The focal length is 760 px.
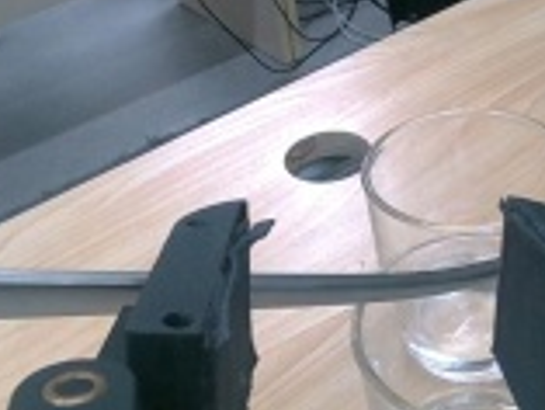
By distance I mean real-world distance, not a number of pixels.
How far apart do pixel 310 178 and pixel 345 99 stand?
0.275 ft

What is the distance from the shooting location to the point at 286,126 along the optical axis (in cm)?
45.7

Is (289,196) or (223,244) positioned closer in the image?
(223,244)

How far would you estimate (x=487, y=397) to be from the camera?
28.1cm

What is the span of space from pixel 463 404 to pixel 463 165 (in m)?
0.092

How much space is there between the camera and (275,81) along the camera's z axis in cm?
172.0

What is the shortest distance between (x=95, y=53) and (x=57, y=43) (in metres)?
0.151

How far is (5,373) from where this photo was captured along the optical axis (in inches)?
13.24

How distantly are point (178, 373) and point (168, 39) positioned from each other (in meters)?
1.974

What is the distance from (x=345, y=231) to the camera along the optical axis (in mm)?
374

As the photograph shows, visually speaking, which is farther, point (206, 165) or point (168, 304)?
point (206, 165)

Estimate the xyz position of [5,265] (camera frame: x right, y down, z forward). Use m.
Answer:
(-0.139, 0.032, 0.397)

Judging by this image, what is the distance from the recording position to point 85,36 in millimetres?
2075

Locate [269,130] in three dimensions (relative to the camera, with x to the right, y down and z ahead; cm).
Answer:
(-0.2, -4.5, 45.8)

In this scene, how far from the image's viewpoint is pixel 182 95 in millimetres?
1743

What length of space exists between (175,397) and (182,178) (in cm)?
35.9

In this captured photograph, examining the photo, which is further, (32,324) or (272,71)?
(272,71)

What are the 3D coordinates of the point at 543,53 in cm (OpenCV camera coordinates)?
(17.4, -9.7, 47.7)

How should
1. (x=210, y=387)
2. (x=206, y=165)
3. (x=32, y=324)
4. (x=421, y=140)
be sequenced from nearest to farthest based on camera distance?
(x=210, y=387)
(x=421, y=140)
(x=32, y=324)
(x=206, y=165)

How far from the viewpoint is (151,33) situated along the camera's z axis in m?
2.032

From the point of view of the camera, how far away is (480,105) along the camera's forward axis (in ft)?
1.447

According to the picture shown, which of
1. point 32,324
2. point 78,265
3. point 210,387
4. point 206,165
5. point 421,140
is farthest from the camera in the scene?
point 206,165

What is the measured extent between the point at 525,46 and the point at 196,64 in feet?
4.693
